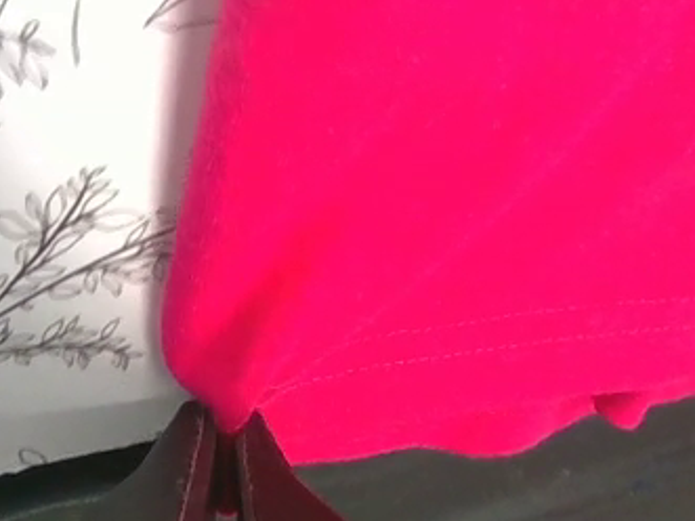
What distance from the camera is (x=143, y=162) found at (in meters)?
0.108

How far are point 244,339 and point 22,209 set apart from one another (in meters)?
0.041

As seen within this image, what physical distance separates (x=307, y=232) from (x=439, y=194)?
23 mm

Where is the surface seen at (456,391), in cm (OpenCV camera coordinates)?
(2.1, 2.6, 16.8)

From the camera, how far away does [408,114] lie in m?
0.119

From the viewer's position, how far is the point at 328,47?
10.6cm

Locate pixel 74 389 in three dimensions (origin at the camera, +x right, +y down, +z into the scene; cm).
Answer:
(-4.4, 2.1, 12.7)

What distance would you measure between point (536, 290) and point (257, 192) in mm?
70

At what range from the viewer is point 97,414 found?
13.4cm

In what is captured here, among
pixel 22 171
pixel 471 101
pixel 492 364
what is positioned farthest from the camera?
pixel 492 364

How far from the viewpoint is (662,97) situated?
146 mm

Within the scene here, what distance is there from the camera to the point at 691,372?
0.636 feet

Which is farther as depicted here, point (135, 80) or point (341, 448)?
point (341, 448)

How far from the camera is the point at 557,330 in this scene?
0.562 ft

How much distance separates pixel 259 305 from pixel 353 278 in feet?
0.054

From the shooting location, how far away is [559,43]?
4.95 inches

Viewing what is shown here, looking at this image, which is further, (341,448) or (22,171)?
(341,448)

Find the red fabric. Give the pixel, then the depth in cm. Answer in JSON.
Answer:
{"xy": [559, 127], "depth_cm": 13.6}
